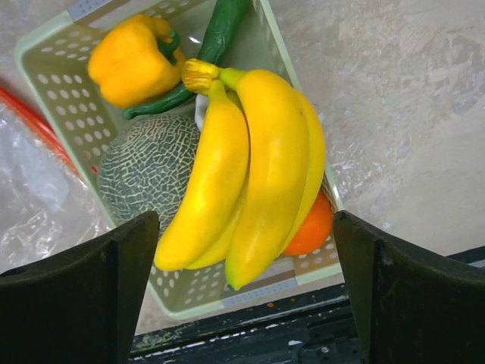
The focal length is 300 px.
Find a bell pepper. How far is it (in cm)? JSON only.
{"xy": [135, 64], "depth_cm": 25.0}
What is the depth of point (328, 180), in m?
0.255
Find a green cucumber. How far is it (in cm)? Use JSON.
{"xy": [229, 11], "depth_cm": 26.4}
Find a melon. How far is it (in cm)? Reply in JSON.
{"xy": [147, 162], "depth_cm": 22.6}
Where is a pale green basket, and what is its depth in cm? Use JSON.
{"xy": [53, 53], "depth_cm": 26.1}
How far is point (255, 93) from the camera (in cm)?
18.8
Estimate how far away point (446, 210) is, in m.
0.340
